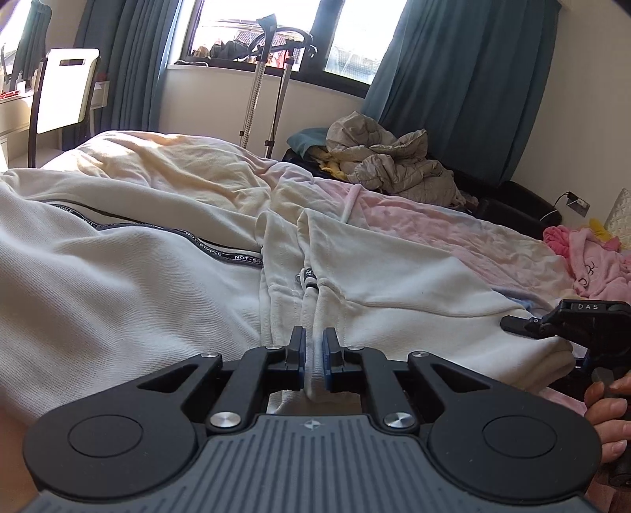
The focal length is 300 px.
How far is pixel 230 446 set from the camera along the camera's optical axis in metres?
0.05

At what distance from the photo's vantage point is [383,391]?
7.4 cm

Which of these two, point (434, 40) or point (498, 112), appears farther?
point (498, 112)

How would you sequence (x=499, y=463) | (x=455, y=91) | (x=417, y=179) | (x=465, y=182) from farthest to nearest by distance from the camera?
(x=465, y=182) > (x=455, y=91) > (x=417, y=179) > (x=499, y=463)

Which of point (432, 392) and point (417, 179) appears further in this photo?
point (417, 179)

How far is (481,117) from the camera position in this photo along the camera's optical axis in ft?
4.99

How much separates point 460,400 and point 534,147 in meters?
2.29

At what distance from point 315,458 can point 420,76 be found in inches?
71.86

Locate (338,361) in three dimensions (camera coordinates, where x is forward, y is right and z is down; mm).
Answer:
(106, 10, 36)

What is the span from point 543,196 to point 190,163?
202.7cm

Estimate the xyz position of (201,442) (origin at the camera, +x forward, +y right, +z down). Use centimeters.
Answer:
(5.3, -2.4, 3.9)

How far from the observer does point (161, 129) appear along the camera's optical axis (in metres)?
1.47

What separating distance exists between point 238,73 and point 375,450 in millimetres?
1759

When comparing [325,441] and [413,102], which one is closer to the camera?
[325,441]

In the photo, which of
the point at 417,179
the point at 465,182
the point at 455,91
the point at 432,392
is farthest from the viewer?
the point at 465,182

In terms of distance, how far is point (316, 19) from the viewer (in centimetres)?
131.8

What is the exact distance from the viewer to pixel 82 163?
32.2 centimetres

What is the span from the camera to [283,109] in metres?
1.51

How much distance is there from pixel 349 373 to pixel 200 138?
1.655ft

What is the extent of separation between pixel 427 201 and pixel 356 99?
2.600ft

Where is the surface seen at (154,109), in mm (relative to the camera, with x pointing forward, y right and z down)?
(1346, -899, -878)

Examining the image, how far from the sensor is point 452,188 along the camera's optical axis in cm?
128.0

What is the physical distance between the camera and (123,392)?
0.205ft
